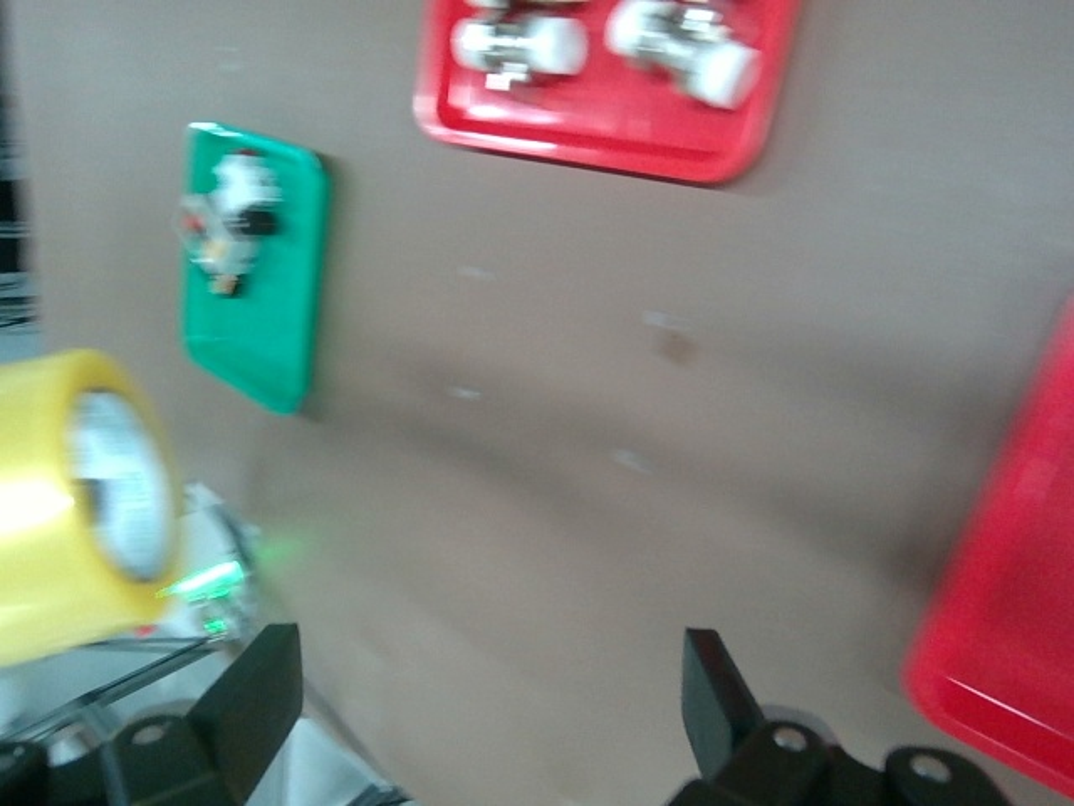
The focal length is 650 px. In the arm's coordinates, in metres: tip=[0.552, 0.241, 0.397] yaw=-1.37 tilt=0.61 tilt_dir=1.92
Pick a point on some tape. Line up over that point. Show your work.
Tape: pixel (91, 511)
Going straight down, the gripper lands at: (826, 394)
Gap right in the image ≈ -0.149 m
Gap up in the image ≈ 0.015 m (measured in the arm's xy plane; from this camera angle, the point appears below the landing spot)
Image right, in the arm's axes = (cos(yaw), sin(yaw)) = (cos(-1.37), sin(-1.37)) = (0.199, -0.980)
Image up, in the arm's axes = (-sin(yaw), cos(yaw)) = (0.980, 0.199)
Move = gap right × image right + gap up × image up = -0.149 × (0.199, -0.980) + 0.015 × (0.980, 0.199) = (-0.015, 0.149) m
Goal = tip + move = (0.552, 0.241) + (-0.015, 0.149) = (0.537, 0.390) m
Distance to move = √((-0.015)² + 0.149²) = 0.150 m
Lined up before moving (within 0.02 m)? 0.150 ≥ 0.02, so no
